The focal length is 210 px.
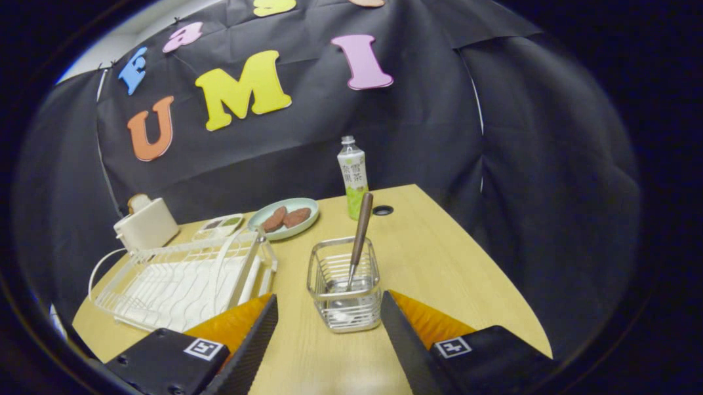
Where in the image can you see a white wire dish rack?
(167, 288)

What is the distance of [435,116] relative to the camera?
672mm

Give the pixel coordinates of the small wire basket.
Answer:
[342, 313]

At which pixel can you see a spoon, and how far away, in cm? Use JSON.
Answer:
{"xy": [360, 229], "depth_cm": 22.8}

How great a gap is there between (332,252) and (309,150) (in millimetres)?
445

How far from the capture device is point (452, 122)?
67.8 centimetres

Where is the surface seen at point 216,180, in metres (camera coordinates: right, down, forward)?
(-0.508, -0.086, 0.686)

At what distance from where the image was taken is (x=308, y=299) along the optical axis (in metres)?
0.273

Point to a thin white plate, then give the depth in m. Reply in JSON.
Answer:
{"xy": [218, 227], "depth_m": 0.556}

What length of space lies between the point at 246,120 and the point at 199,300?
25.50 inches

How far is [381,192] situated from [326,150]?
9.91 inches

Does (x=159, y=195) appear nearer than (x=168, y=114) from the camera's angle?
No

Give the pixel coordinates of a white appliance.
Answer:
(145, 225)

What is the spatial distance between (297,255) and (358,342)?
0.242m

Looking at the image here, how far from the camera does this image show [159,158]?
1.961 ft

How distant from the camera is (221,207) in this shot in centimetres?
72.6

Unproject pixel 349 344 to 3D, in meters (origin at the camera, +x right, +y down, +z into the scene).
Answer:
(0.004, 0.196, 0.188)

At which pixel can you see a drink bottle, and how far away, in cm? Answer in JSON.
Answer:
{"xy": [353, 175], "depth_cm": 43.5}

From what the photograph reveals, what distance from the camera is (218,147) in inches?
25.31

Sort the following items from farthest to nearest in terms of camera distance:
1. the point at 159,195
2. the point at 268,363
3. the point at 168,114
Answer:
the point at 159,195 > the point at 168,114 > the point at 268,363

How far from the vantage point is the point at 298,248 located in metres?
0.415

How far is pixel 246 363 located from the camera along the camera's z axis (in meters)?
0.056

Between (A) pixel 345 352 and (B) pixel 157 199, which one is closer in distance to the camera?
(A) pixel 345 352
